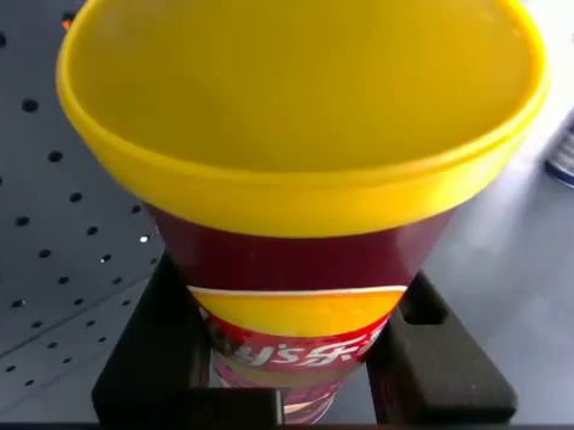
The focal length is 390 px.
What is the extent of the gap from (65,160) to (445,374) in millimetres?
195

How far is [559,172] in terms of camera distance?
38.9 centimetres

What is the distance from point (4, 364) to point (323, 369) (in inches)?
9.65

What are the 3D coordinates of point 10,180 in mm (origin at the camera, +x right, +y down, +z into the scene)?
(-135, -17, 178)

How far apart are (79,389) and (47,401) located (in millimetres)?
21

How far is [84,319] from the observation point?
250 millimetres

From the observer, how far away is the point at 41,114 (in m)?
0.172

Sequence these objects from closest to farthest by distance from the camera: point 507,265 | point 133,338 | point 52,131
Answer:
point 133,338 → point 52,131 → point 507,265

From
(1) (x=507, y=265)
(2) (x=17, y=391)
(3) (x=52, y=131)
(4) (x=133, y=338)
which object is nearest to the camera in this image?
(4) (x=133, y=338)

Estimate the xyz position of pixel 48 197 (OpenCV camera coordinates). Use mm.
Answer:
(-126, -9, 195)

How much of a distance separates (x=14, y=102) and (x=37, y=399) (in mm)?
196

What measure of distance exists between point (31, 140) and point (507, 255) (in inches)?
13.93

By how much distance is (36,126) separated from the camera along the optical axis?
0.174m

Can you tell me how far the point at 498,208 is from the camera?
1.251ft

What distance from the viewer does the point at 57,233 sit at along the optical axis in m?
0.208

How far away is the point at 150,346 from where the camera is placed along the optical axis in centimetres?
7.0

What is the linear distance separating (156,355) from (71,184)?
16.5 cm

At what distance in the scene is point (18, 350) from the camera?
228 mm

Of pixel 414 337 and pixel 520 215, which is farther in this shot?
pixel 520 215

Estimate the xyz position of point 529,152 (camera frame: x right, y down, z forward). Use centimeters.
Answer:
(25.7, -6.7, 44.1)

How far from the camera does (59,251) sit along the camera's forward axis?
21.3cm

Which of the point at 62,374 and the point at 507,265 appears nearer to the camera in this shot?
the point at 62,374

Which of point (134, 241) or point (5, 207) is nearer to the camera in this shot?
point (5, 207)
